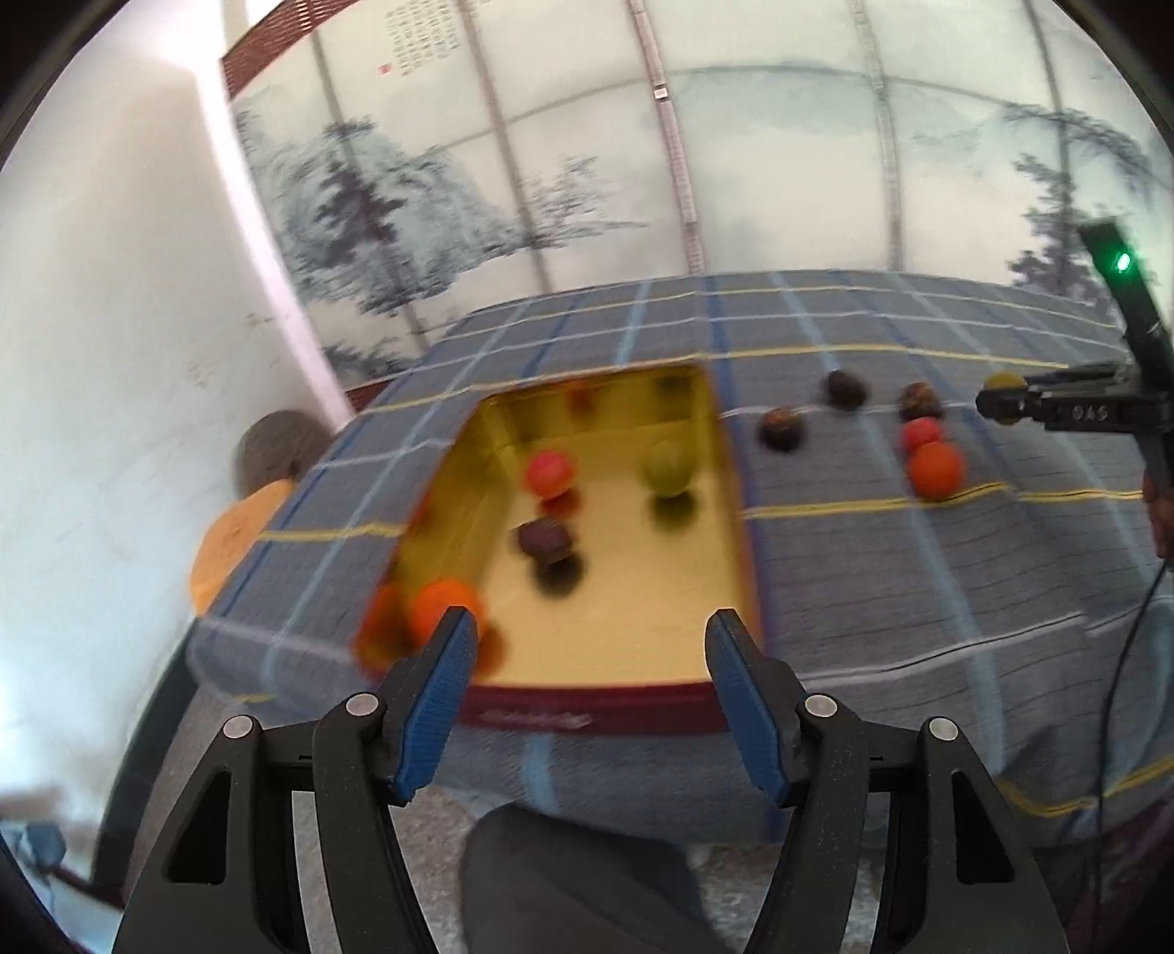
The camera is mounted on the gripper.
In the camera image, which one lacks the other on its left side: the green round fruit @ (670,461) or the small orange fruit @ (935,468)?
1. the small orange fruit
2. the green round fruit
2.
Printed on a clear overhead transparency and flipped over, which side of the green round fruit @ (670,461) would the small orange fruit @ (935,468) show up on, left or right?
1. right
2. left
2.
